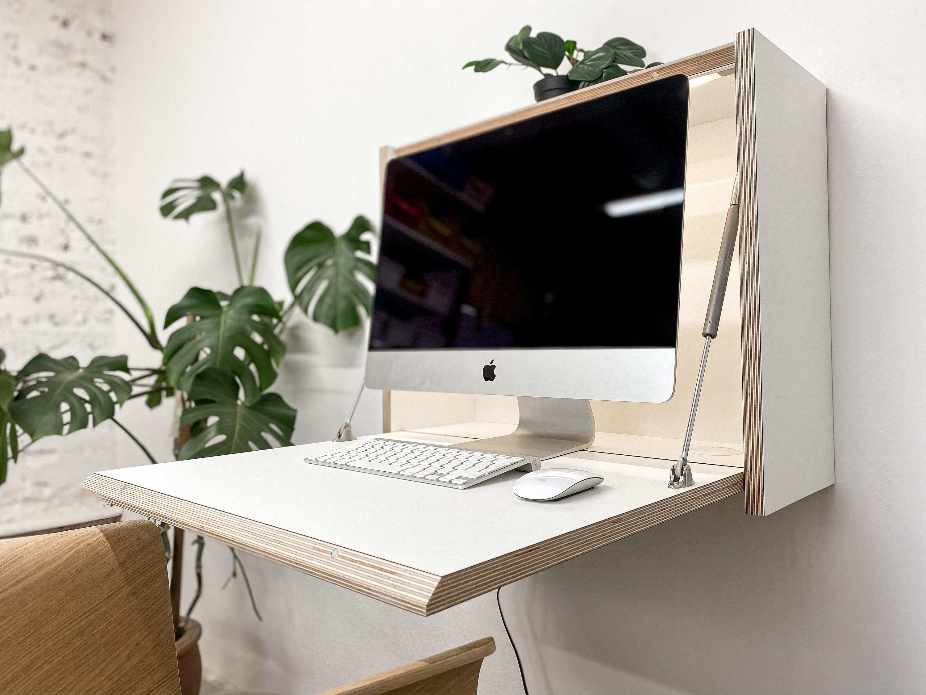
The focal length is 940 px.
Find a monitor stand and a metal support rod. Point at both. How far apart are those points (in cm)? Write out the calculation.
Monitor stand: pixel (543, 429), depth ≈ 121.3 cm
Metal support rod: pixel (710, 333), depth ≈ 103.1 cm
Offset across the image ≈ 20.8 cm
Depth offset = 121.3 - 103.1 = 18.2 cm
Straight-line distance = √(offset across the image² + depth offset²) = √(20.8² + 18.2²) = 27.6 cm
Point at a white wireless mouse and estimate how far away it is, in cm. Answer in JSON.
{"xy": [554, 484], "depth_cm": 91.2}
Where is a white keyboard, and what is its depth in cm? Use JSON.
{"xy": [422, 461], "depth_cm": 105.2}
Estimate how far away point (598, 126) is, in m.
1.12
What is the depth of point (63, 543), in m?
0.92
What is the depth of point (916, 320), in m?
1.12
